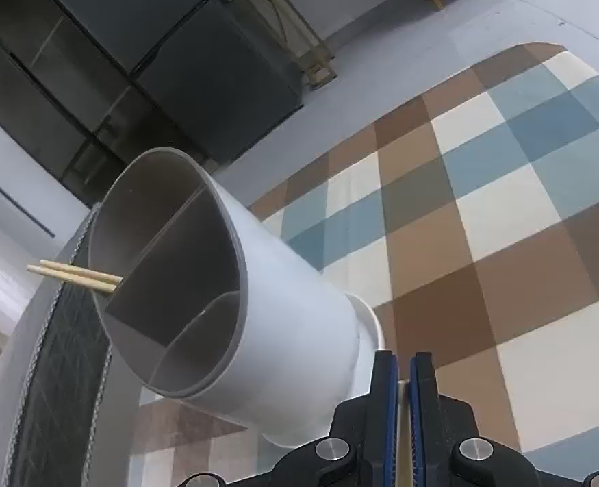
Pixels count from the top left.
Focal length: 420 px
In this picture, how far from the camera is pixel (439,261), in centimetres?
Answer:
It's roughly 27.7 centimetres from the lens.
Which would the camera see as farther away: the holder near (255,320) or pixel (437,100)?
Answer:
The more distant is pixel (437,100).
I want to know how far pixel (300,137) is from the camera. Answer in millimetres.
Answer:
Approximately 1596 millimetres.
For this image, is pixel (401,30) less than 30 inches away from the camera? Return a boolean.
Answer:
False
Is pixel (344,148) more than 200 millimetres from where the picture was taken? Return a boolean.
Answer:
True
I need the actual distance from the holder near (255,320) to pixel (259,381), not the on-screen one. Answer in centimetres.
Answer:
Roughly 3.3 centimetres in a straight line.
